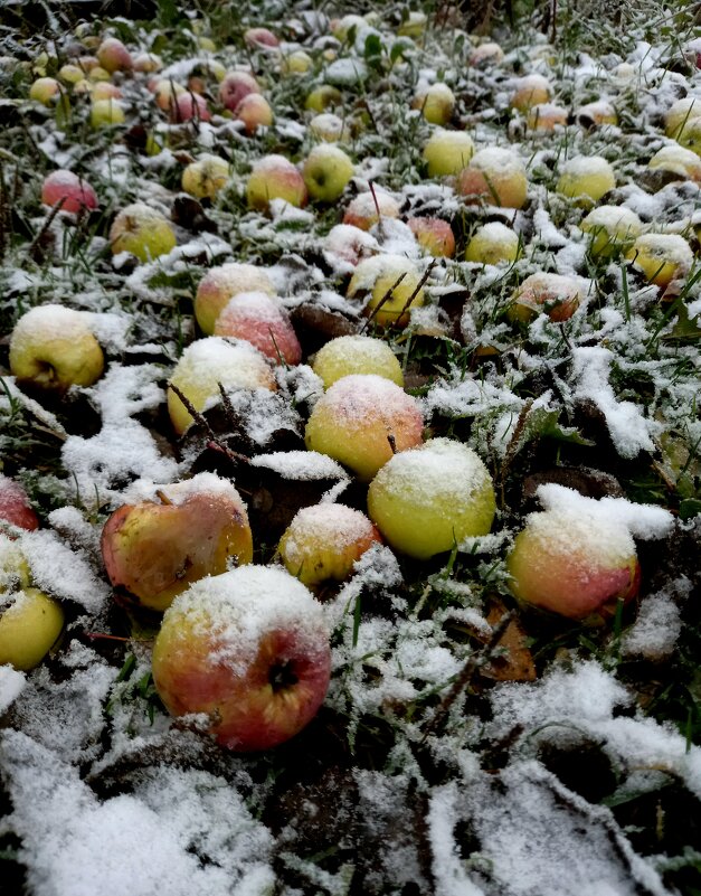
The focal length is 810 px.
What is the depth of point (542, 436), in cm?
44.5
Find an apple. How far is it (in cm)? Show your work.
Location: (244, 657)
Edge pixels: (219, 576), (273, 746)
Apparent size = sqrt((273 - 219)^2 + (746 - 576)^2) = 178 px
Actual size ≈ 7.2 cm
Distance from the camera = focal length * actual size / apparent size = 810 * 7.2 / 178 = 32.8 cm
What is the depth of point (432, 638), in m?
0.379
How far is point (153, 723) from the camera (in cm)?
35.0
